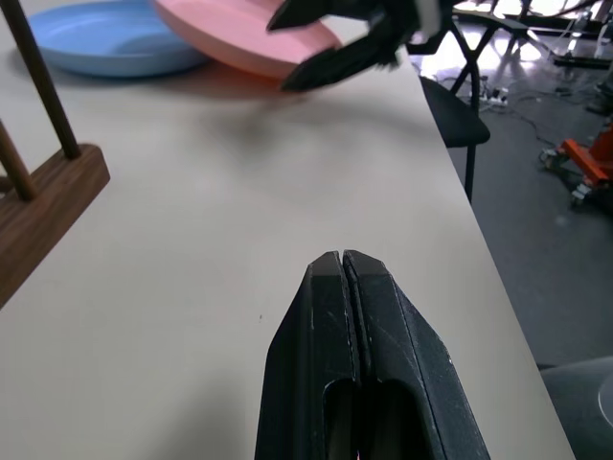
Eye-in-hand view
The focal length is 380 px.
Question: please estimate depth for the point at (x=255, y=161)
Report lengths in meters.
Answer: About 0.243 m.

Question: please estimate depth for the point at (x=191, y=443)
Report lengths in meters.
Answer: About 0.118 m.

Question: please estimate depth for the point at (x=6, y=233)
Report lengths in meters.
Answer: About 0.158 m.

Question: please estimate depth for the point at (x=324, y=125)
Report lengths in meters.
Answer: About 0.287 m.

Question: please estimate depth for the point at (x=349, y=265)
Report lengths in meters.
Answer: About 0.085 m.

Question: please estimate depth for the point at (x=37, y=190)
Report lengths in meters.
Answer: About 0.178 m.

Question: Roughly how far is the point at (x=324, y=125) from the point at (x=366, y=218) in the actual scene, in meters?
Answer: About 0.108 m.

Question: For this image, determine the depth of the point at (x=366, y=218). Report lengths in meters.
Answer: About 0.211 m.

